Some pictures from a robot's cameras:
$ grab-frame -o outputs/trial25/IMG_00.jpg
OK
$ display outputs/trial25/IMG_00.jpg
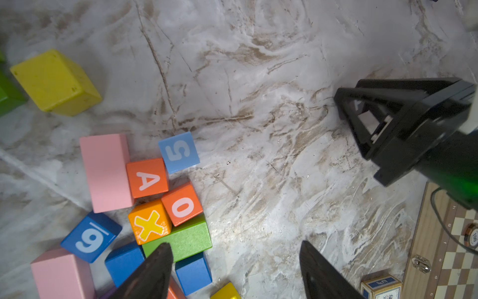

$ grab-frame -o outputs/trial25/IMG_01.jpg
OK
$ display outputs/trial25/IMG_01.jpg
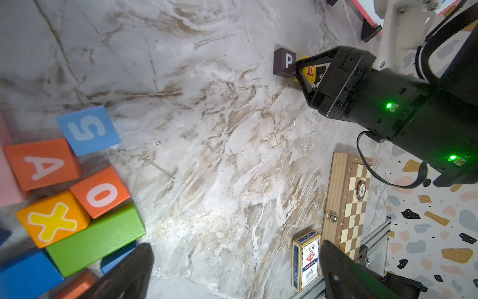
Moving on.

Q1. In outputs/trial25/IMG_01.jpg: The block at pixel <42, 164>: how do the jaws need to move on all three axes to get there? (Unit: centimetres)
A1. 13.5 centimeters to the left; 3.0 centimeters up; 4.0 centimeters forward.

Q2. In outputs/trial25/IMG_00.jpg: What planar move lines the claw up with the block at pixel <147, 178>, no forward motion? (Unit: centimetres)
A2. 7.8 centimeters to the left; 0.5 centimeters up.

